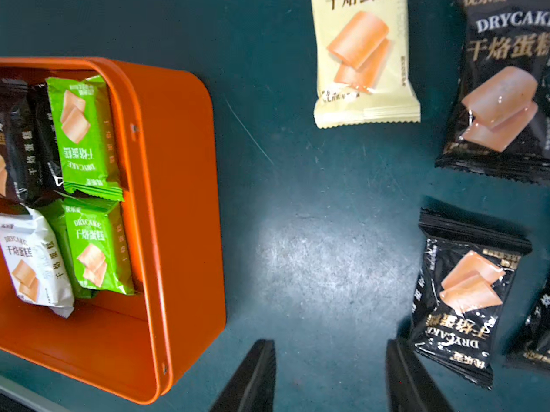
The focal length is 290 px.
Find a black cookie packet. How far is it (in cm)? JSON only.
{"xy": [472, 256], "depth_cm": 14.5}
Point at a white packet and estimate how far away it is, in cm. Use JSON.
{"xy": [25, 234], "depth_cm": 21.4}
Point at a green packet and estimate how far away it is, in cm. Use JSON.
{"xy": [80, 107], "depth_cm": 18.6}
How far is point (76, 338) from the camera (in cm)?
21.9
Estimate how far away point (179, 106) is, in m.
0.163
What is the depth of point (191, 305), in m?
0.183
